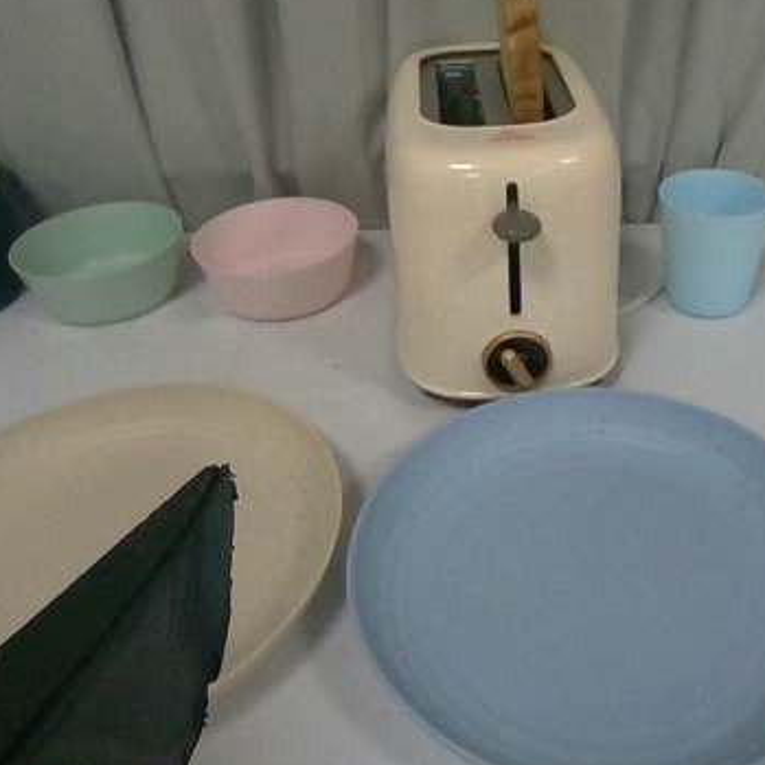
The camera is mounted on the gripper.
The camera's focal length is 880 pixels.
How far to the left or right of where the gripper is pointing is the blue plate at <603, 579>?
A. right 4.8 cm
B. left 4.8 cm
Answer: A. right 4.8 cm
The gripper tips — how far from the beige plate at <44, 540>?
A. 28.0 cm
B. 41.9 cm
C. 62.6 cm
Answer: B. 41.9 cm
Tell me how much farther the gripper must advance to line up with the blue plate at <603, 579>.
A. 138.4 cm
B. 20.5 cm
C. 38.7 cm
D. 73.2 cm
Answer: B. 20.5 cm
